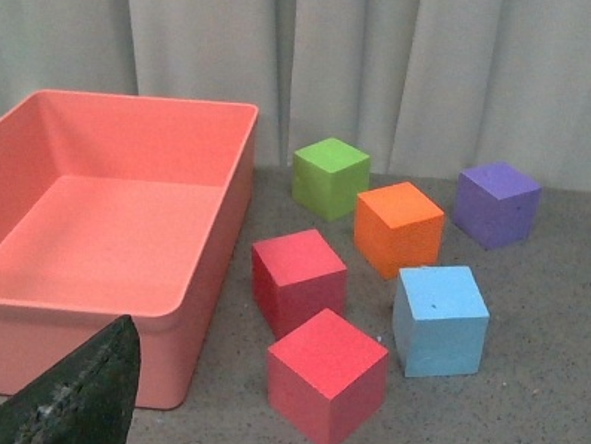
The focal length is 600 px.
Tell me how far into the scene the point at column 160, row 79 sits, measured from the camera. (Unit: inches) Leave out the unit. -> 27.1
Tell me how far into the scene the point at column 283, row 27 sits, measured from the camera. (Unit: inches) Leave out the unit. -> 26.2
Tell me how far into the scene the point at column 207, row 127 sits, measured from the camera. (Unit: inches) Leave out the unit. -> 25.5
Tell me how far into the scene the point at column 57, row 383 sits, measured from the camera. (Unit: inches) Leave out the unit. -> 3.2
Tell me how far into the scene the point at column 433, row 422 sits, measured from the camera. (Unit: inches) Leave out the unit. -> 16.5
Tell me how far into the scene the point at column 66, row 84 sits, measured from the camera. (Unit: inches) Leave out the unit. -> 27.5
